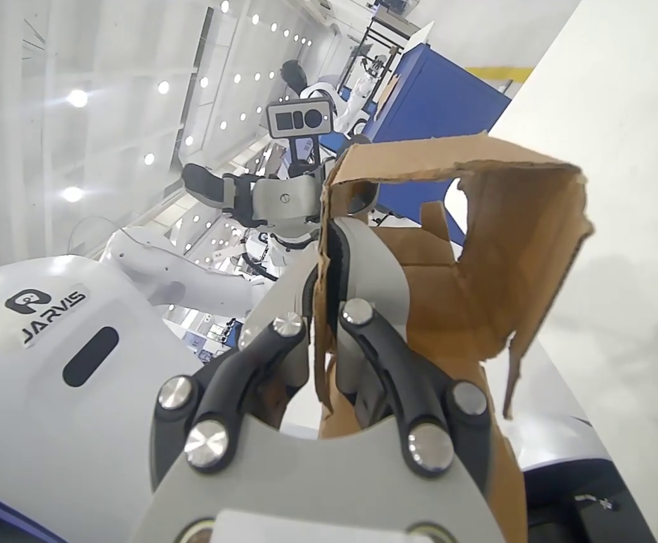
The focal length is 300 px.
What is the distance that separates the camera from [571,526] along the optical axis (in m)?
0.571

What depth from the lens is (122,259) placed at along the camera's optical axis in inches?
17.40

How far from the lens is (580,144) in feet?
1.284

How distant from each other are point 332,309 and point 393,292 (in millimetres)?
23

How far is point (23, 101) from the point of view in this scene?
9.109 ft

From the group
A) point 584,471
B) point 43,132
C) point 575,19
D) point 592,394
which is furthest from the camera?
point 43,132

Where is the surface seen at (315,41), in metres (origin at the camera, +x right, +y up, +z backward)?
(-0.203, 4.875, -5.792)

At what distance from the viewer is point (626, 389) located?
257 mm

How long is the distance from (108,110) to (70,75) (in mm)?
675

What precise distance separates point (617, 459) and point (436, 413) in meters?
0.299

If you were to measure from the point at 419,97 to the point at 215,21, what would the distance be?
217.78 inches

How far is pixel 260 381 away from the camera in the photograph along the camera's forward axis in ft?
0.255

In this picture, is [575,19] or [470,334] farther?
[575,19]

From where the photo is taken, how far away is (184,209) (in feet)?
18.316

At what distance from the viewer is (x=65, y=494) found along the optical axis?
0.782 ft

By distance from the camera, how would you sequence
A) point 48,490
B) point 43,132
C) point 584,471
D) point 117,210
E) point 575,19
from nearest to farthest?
1. point 48,490
2. point 575,19
3. point 584,471
4. point 43,132
5. point 117,210

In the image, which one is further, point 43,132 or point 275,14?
point 275,14

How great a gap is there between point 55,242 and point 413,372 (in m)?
5.502

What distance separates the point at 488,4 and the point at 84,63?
183.71 inches

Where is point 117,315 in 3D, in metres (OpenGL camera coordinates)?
(-0.232, -0.050, -0.327)

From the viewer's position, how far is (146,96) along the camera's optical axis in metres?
4.188

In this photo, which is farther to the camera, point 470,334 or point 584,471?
point 584,471

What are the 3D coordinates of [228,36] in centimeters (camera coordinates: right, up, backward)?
(-178.4, 430.0, -489.2)
